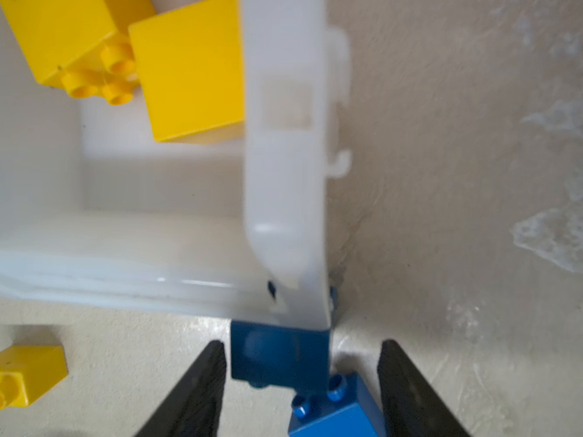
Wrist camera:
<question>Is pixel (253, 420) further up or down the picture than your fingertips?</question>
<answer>down</answer>
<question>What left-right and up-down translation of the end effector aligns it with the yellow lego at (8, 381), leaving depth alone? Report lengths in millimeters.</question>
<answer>left by 129 / down by 42</answer>
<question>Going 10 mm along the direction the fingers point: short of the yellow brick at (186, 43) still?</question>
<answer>yep</answer>
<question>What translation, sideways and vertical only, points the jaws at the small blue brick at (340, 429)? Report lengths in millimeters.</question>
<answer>right by 15 / down by 38</answer>
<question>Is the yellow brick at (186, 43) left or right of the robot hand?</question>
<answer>left</answer>
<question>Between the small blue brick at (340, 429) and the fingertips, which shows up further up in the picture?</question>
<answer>the fingertips</answer>
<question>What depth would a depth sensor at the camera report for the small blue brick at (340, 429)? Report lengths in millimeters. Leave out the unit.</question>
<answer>112</answer>
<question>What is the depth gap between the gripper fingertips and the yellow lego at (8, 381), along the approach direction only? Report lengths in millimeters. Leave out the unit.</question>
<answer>21</answer>
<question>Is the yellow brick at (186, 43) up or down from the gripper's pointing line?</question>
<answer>up</answer>
